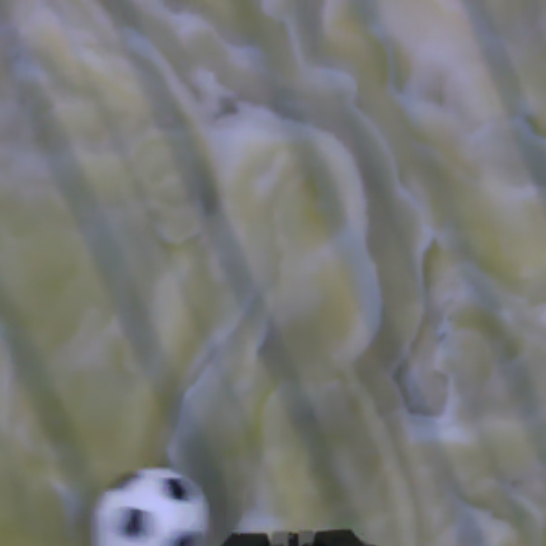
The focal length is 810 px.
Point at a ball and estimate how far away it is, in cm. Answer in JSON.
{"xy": [150, 517], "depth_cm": 28.2}
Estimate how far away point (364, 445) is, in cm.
29.9
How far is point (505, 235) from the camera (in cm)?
30.2
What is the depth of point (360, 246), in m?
0.296
